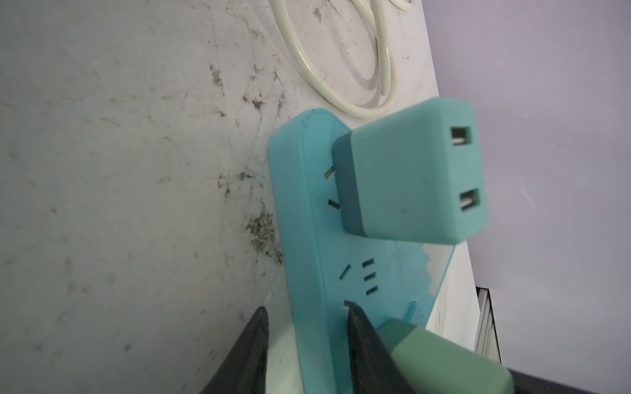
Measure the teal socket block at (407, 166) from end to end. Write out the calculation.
Real size ≈ 3.8 cm
Opposite edges: (401, 111), (417, 241)
Size in pixels = √((417 − 401)² + (241 − 111)²) = 131 px
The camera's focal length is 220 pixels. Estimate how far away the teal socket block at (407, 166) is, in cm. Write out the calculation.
Distance from the camera = focal length × real size / size in pixels = 220 × 3.8 / 131 = 6.4 cm
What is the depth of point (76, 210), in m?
0.07
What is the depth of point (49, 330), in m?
0.06
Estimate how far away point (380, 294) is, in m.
0.11
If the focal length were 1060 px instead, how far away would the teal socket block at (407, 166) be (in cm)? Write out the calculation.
Distance from the camera = focal length × real size / size in pixels = 1060 × 3.8 / 131 = 30.7 cm
